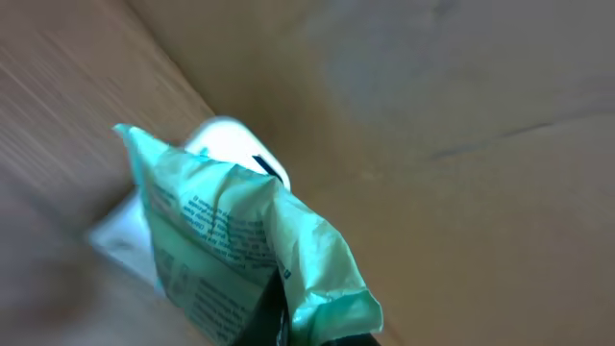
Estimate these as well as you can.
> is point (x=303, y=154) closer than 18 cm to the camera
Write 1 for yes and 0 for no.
0
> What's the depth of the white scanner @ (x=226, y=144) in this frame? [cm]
The z-distance from the camera to the white scanner @ (x=226, y=144) is 23.1 cm.
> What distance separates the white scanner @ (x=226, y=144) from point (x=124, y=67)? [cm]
The Euclidean distance from the white scanner @ (x=226, y=144) to point (x=124, y=67) measures 12.9 cm.
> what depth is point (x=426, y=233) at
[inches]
The camera sees point (x=426, y=233) at a depth of 13.2 in.
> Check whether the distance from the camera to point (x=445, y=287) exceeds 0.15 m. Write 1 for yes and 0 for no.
1
